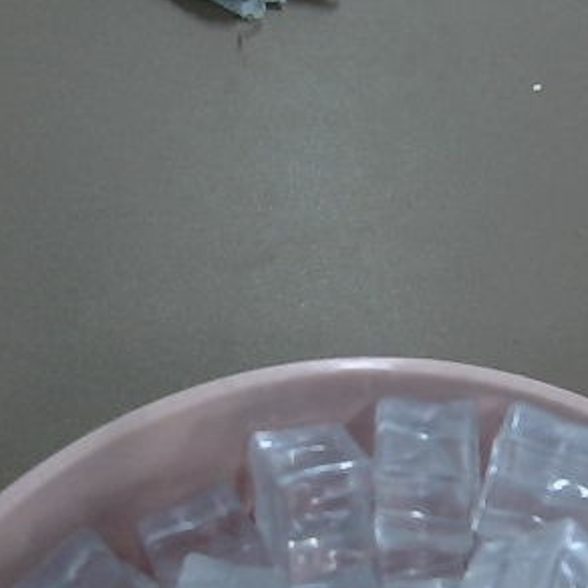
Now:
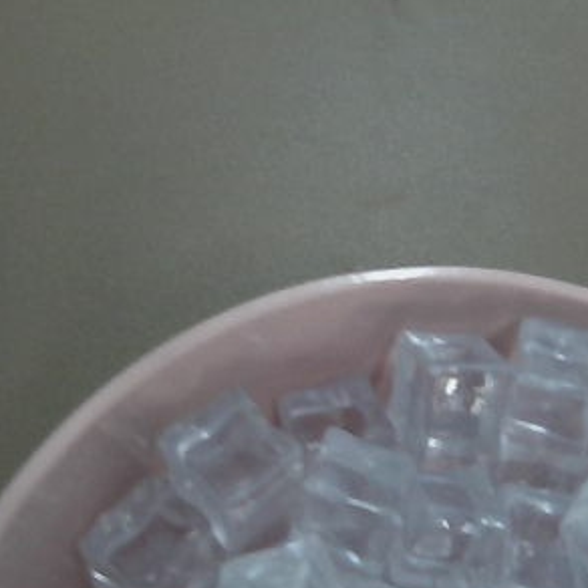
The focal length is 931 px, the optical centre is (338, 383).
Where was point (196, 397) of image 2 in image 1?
[36, 549]
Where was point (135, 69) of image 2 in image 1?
out of view
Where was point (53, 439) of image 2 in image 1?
out of view
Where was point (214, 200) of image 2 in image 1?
[75, 292]
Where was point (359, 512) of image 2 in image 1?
out of view
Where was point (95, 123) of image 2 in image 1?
out of view
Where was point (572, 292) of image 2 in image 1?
[422, 366]
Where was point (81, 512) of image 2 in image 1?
out of view
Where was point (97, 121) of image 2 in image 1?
out of view
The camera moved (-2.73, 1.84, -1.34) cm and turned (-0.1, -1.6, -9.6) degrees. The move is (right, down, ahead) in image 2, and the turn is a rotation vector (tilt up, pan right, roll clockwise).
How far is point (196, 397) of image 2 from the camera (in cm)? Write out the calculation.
Same point in image 1: (36, 549)
Lens distortion: small
Without the rotation = (36, 549) rotated by (0.1, 1.6, 9.6) degrees = (41, 496)
Parallax in x = 41 - 196 = -155 px
Pixels from centre = 41 - 338 = -297 px
Depth = (focal length * move right - pixels from centre * move ahead) / parallax = (931 * (-2.73) - (-297) * (-1.34)) / (-155) = (-2541.63 - 397.98) / (-155) = -2939.61 / (-155) = 19.0 cm
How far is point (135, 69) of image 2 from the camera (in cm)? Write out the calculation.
Same point in image 1: out of view, so can't triangulate
Estimated depth ≈ 31.9 cm
